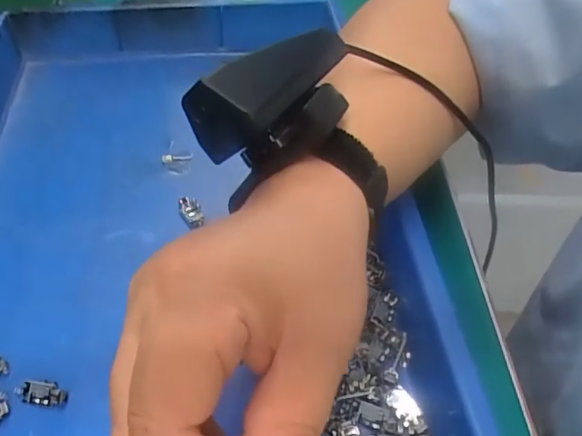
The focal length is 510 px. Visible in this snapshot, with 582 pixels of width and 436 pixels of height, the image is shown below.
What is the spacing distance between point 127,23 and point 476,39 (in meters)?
0.281

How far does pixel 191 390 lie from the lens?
12.5cm

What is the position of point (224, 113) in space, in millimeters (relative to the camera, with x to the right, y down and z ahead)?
(-23, -36, 176)

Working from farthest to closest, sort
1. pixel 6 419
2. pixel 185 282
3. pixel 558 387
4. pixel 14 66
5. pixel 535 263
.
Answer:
pixel 535 263, pixel 14 66, pixel 558 387, pixel 6 419, pixel 185 282

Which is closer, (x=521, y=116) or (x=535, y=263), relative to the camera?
(x=521, y=116)

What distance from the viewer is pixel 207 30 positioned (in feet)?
1.428

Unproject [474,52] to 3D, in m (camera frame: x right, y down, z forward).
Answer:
(0.094, -0.086, 0.281)

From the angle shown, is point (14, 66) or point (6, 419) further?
point (14, 66)

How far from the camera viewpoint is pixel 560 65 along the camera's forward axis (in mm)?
253

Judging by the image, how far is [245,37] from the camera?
0.449 m

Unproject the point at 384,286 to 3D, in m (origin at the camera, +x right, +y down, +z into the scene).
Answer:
(0.051, 0.039, 0.293)

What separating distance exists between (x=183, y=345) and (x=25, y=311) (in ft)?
0.653

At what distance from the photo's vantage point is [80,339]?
270 mm

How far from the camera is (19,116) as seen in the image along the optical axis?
15.38 inches

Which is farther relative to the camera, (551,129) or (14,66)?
(14,66)

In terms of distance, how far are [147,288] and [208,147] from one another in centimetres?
6.7

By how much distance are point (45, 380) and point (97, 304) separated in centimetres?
5.1

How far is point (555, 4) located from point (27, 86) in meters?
0.373

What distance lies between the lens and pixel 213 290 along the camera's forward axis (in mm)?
134

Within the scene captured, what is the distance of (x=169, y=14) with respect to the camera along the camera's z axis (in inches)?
16.63

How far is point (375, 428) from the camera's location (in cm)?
25.0

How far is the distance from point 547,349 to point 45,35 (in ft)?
1.420

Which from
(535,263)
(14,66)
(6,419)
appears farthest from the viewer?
(535,263)
